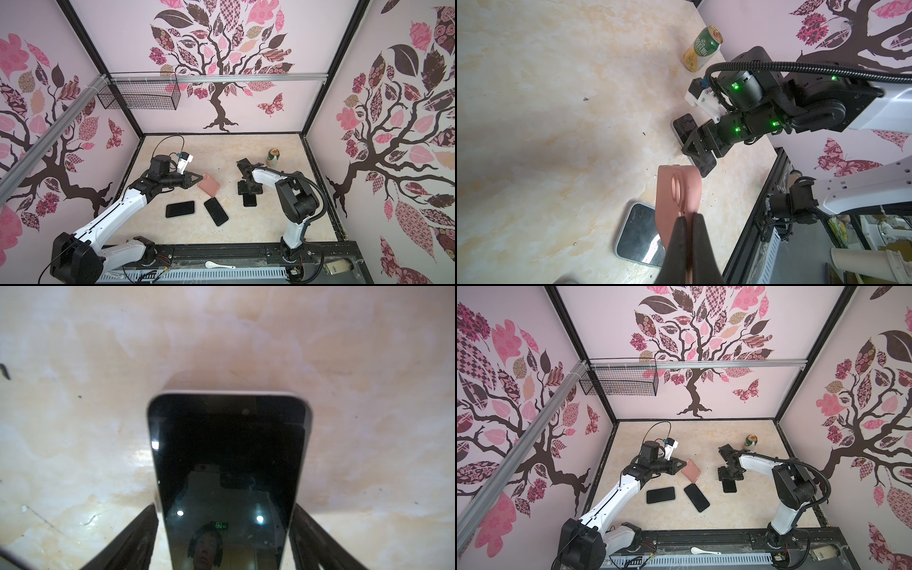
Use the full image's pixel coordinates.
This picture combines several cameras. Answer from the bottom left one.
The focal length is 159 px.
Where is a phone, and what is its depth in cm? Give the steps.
Position in the image: (226, 445)
Edges: (156, 480), (298, 480)
Size in the image = 298 - 156 = 142 px
Physical size ≈ 7.2 cm
Distance from the camera = focal length * physical size / size in the image = 159 * 7.2 / 142 = 8.1 cm
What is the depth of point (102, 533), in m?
0.109
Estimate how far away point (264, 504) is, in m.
0.084
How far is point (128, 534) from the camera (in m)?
0.071
